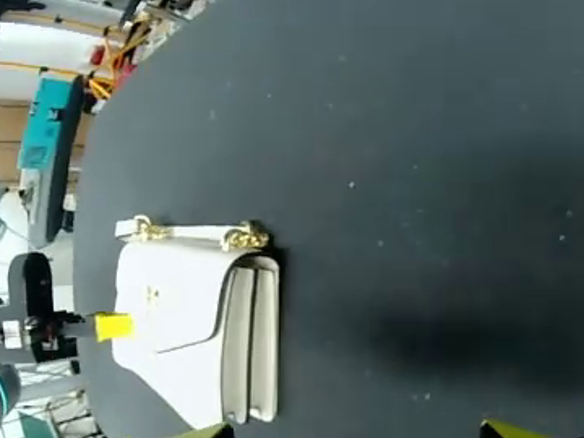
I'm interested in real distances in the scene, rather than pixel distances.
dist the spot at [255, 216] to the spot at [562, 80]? 9.1 in.
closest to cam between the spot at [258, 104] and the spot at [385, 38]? The spot at [385, 38].
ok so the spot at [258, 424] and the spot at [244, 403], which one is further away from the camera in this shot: The spot at [258, 424].
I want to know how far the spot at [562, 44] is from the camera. 5.3 in.
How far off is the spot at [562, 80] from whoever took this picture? 5.3 in.
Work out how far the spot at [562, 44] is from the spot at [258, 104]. 9.1 in.
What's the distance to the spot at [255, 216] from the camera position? 10.6 in.
